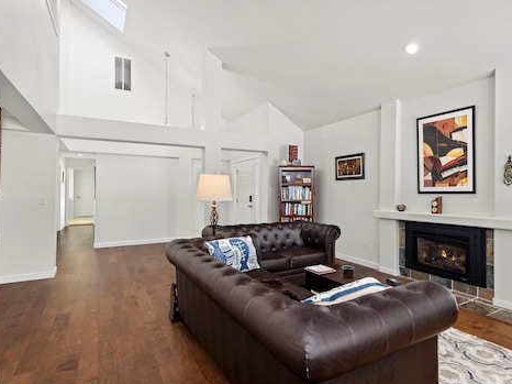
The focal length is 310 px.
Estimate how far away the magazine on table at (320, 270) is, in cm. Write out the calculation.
Edges: (304, 269), (335, 269)
Real size ≈ 32.8 cm
Size in pixels = 335 - 304 = 31 px
Depth = focal length × real size / size in pixels = 310 × 32.8 / 31 = 328.0 cm
